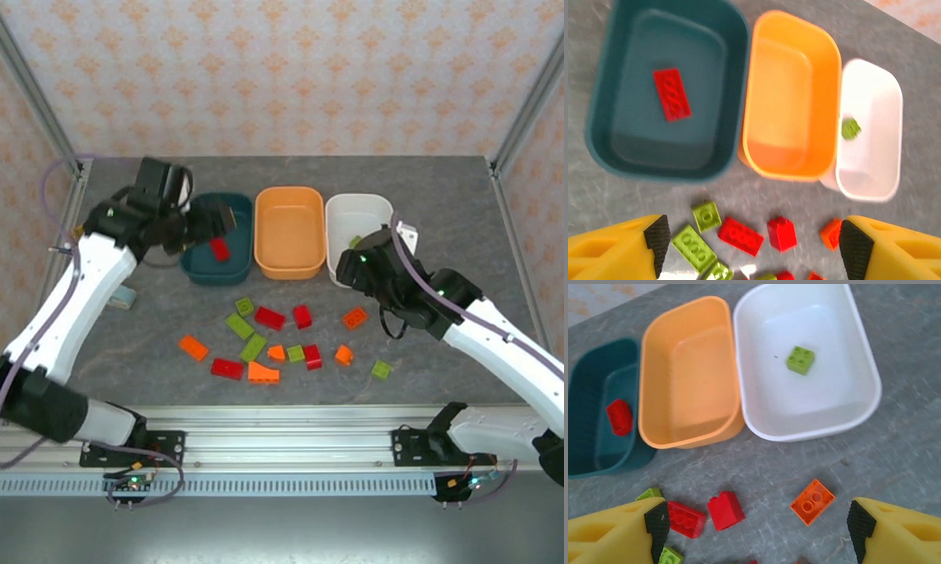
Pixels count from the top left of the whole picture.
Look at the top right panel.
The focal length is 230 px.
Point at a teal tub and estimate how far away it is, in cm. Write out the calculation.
Pixel: (603, 146)
Edge pixels: (595, 77), (743, 98)
Size in the image = sqrt((743 - 595)^2 + (98 - 77)^2) = 149 px
Actual size ≈ 16.3 cm
Depth = focal length * actual size / size in the image = 230 * 16.3 / 149 = 25.2 cm
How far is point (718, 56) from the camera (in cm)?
35.6
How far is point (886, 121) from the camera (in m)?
0.467
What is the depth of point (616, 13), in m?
0.254
